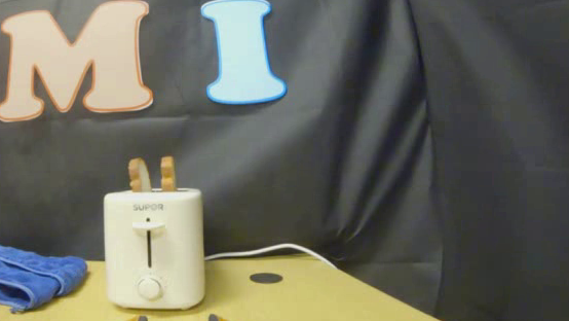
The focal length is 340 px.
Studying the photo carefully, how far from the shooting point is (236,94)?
0.754 m

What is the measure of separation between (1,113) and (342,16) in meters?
0.917

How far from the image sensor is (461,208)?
0.675 metres

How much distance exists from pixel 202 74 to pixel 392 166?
1.656 feet

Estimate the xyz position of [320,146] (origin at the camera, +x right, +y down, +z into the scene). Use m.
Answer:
(0.083, -0.035, 0.742)

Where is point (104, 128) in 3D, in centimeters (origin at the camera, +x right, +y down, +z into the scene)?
(-40.8, -9.2, 67.8)

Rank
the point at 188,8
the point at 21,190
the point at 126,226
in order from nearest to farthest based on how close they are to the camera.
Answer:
the point at 126,226 < the point at 21,190 < the point at 188,8

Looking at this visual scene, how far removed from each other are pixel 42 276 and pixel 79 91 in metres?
0.511

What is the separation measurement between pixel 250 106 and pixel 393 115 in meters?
0.341

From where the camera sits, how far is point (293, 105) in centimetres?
75.6

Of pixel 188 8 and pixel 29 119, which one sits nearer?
pixel 29 119

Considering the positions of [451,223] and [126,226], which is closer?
[126,226]

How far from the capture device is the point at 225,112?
753 millimetres

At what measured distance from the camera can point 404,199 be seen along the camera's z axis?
0.758 m

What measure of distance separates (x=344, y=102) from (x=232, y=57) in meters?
0.289

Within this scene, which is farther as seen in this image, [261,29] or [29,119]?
[261,29]

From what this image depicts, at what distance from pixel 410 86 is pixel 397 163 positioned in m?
0.212

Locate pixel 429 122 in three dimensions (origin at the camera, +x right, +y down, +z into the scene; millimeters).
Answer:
(367, -107, 767)

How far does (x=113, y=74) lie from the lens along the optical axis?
0.692 metres

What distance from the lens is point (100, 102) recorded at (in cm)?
67.8

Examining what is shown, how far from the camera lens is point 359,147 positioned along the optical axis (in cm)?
75.5

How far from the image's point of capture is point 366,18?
0.794 metres

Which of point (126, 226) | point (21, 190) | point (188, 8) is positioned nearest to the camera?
point (126, 226)
